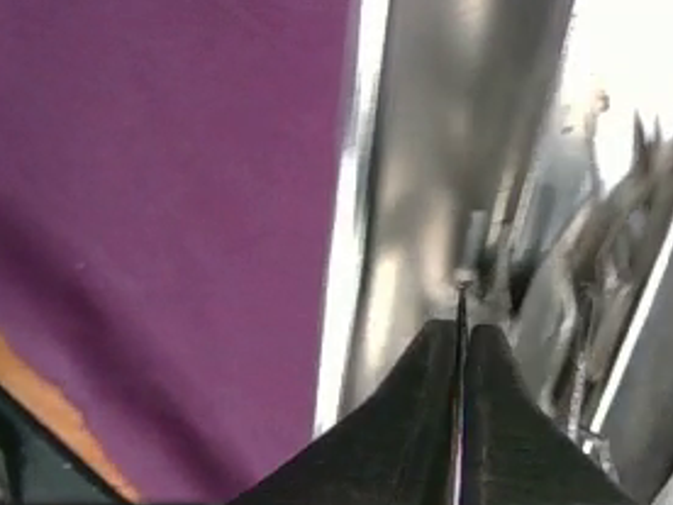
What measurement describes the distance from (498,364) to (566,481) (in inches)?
1.56

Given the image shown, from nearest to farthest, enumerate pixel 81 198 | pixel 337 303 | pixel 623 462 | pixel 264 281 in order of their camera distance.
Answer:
pixel 337 303 < pixel 623 462 < pixel 264 281 < pixel 81 198

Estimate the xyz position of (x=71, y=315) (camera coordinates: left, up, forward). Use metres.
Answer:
(0.081, -0.020, 0.316)

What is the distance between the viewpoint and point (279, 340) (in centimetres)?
25.1

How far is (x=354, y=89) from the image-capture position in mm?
126

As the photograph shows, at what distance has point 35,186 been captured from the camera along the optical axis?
0.305 meters

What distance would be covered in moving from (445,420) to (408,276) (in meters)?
0.058

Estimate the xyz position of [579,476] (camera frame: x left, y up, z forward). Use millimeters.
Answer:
(-22, -20, 85)

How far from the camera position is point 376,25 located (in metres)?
0.118

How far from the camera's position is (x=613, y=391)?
0.573ft

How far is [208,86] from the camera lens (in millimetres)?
223

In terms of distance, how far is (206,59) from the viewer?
22.0cm

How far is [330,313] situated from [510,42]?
51 mm

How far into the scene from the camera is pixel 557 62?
15.2 centimetres

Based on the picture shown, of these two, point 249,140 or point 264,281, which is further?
point 264,281

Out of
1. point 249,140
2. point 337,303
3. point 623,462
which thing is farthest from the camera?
point 249,140

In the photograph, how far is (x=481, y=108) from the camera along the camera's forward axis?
147mm

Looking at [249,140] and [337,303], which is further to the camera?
[249,140]

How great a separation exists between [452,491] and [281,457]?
0.628 feet

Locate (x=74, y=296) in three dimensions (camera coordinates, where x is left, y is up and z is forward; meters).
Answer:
(0.080, -0.013, 0.315)

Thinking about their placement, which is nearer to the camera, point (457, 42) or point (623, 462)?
point (457, 42)

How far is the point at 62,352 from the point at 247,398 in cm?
7.7

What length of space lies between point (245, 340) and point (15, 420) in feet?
0.689
